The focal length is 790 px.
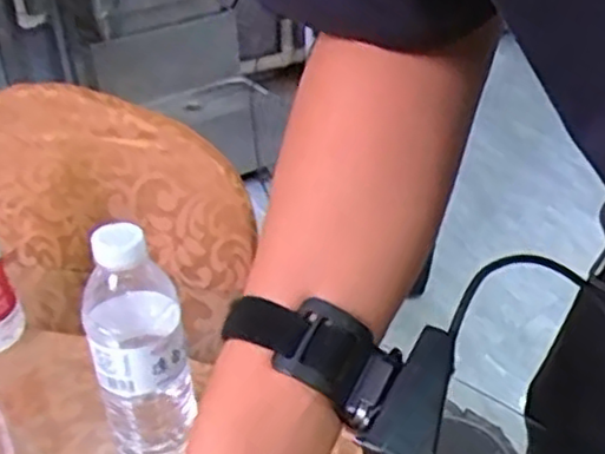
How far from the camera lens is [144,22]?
2025 millimetres

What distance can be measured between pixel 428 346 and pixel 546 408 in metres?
0.33

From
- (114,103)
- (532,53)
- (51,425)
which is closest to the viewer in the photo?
(532,53)

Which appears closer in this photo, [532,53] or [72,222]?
[532,53]

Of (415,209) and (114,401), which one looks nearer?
(415,209)

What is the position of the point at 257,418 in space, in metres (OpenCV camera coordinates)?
(-0.018, 0.079, 0.327)

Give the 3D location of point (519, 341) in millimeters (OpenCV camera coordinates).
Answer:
(501, 264, 1787)

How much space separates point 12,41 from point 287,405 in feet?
5.83

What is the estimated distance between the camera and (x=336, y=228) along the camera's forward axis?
357mm

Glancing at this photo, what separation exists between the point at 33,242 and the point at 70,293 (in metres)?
0.06

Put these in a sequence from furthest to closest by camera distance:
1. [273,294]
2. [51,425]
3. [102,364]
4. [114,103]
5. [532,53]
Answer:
[114,103], [51,425], [102,364], [273,294], [532,53]

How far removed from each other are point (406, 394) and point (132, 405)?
0.908 feet

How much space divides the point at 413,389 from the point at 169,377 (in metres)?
0.25

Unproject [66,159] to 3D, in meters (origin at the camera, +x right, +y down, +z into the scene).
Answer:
(-0.221, -0.063, 0.775)

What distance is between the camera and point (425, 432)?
1.107 ft

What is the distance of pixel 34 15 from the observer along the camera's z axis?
2005 mm

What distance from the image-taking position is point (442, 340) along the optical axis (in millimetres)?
362

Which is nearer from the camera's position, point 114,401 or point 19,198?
point 114,401

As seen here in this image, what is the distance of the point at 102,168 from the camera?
2.568ft

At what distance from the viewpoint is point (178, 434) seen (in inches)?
23.28

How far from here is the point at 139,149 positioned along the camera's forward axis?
0.78 meters

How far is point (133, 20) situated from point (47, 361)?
142.0 cm

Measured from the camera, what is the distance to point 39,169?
77.3cm
